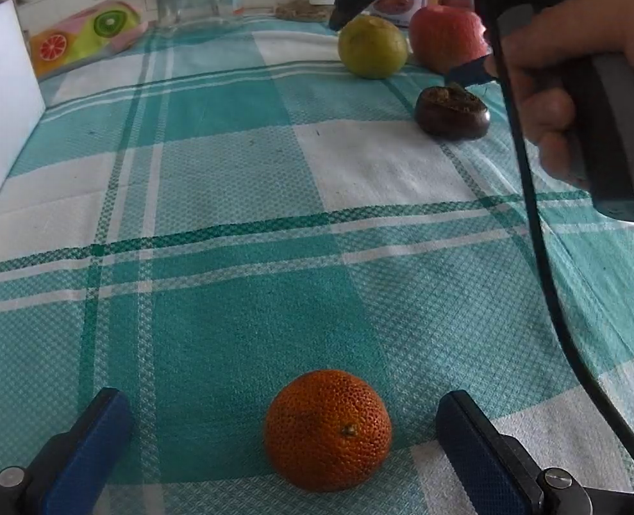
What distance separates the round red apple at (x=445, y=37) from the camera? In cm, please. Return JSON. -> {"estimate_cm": 25.8}
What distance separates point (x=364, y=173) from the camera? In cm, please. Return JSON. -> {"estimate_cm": 18.7}
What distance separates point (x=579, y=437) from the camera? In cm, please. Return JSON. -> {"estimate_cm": 10.5}
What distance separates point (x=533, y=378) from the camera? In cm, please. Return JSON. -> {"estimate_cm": 12.1}
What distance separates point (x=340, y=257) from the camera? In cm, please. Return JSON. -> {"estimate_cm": 15.2}
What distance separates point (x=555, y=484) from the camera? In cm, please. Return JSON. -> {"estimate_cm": 6.4}
